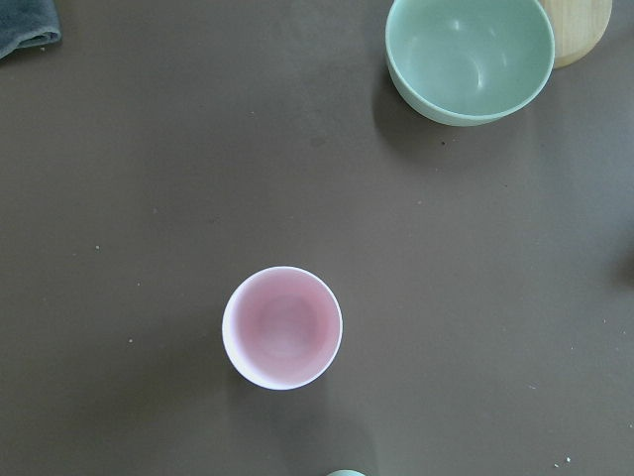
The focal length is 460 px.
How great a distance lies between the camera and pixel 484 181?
15.72 inches

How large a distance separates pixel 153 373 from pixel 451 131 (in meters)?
0.32

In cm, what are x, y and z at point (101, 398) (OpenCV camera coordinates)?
(-16.9, 12.6, 35.8)

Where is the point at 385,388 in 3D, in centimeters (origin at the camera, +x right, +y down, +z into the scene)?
(5.4, 12.2, 36.7)

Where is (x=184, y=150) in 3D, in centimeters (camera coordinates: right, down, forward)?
(-11.5, -7.4, 39.5)

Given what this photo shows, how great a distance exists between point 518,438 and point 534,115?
0.28m

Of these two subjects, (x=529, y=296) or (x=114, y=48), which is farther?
(x=114, y=48)

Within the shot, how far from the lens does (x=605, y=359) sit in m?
0.38

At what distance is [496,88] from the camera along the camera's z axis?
0.39m

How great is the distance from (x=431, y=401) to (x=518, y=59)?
0.29 meters

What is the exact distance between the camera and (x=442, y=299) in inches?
14.99

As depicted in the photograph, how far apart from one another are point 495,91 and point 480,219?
11.0 cm

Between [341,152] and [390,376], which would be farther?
[341,152]

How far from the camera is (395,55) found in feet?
1.27

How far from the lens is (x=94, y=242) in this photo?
0.38m

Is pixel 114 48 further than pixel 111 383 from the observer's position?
Yes

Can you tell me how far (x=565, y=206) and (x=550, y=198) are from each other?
14 mm

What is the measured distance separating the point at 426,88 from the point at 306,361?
25.5 centimetres

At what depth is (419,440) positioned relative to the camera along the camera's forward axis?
14.21 inches

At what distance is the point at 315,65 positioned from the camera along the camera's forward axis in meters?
0.41

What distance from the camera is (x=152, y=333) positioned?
0.37 m
